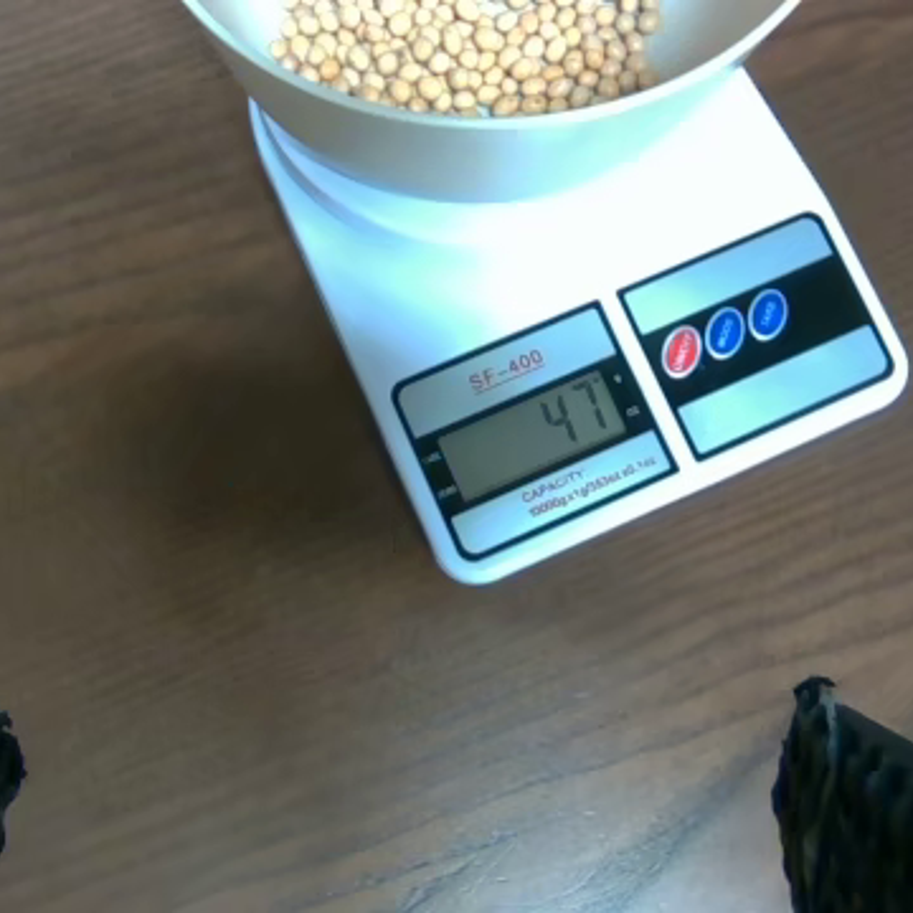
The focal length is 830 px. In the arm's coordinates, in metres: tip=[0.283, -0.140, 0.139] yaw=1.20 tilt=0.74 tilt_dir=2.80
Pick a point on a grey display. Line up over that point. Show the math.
Grey display: pixel (556, 422)
Spot straight below the gripper: (408, 718)
Gap right in the picture ≈ 0.042 m
Gap up in the picture ≈ 0.082 m
Picture right, in the arm's axes = (cos(yaw), sin(yaw)) = (cos(1.20), sin(1.20)) = (0.362, 0.932)
Picture up, in the arm's axes = (-sin(yaw), cos(yaw)) = (-0.932, 0.362)
Move = gap right × picture right + gap up × picture up = 0.042 × (0.362, 0.932) + 0.082 × (-0.932, 0.362) = (-0.061, 0.069) m
Target = tip + move = (0.283, -0.140) + (-0.061, 0.069) = (0.222, -0.071) m
Length of the move = √((-0.061)² + 0.069²) = 0.092 m
Lined up before moving (within 0.02 m)? 0.092 ≥ 0.02, so no
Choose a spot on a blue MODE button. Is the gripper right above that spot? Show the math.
Blue MODE button: pixel (769, 308)
Spot straight below the gripper: (408, 718)
Gap right in the picture ≈ 0.106 m
Gap up in the picture ≈ 0.116 m
Picture right, in the arm's axes = (cos(yaw), sin(yaw)) = (cos(1.20), sin(1.20)) = (0.362, 0.932)
Picture up, in the arm's axes = (-sin(yaw), cos(yaw)) = (-0.932, 0.362)
Move = gap right × picture right + gap up × picture up = 0.106 × (0.362, 0.932) + 0.116 × (-0.932, 0.362) = (-0.070, 0.141) m
Target = tip + move = (0.283, -0.140) + (-0.070, 0.141) = (0.213, 0.001) m
Length of the move = √((-0.070)² + 0.141²) = 0.157 m
Lined up (within 0.02 m)? 0.157 ≥ 0.02, so no
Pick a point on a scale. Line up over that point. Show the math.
Scale: pixel (612, 333)
Spot straight below the gripper: (408, 718)
Gap right in the picture ≈ 0.060 m
Gap up in the picture ≈ 0.108 m
Picture right, in the arm's axes = (cos(yaw), sin(yaw)) = (cos(1.20), sin(1.20)) = (0.362, 0.932)
Picture up, in the arm's axes = (-sin(yaw), cos(yaw)) = (-0.932, 0.362)
Move = gap right × picture right + gap up × picture up = 0.060 × (0.362, 0.932) + 0.108 × (-0.932, 0.362) = (-0.079, 0.095) m
Target = tip + move = (0.283, -0.140) + (-0.079, 0.095) = (0.204, -0.045) m
Length of the move = √((-0.079)² + 0.095²) = 0.124 m
Lined up before moving (within 0.02 m)? 0.124 ≥ 0.02, so no
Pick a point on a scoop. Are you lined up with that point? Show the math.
Scoop: pixel (483, 161)
Spot straight below the gripper: (408, 718)
Gap right in the picture ≈ 0.017 m
Gap up in the picture ≈ 0.118 m
Picture right, in the arm's axes = (cos(yaw), sin(yaw)) = (cos(1.20), sin(1.20)) = (0.362, 0.932)
Picture up, in the arm's axes = (-sin(yaw), cos(yaw)) = (-0.932, 0.362)
Move = gap right × picture right + gap up × picture up = 0.017 × (0.362, 0.932) + 0.118 × (-0.932, 0.362) = (-0.104, 0.059) m
Target = tip + move = (0.283, -0.140) + (-0.104, 0.059) = (0.179, -0.081) m
Length of the move = √((-0.104)² + 0.059²) = 0.120 m
Lined up (within 0.02 m)? 0.120 ≥ 0.02, so no
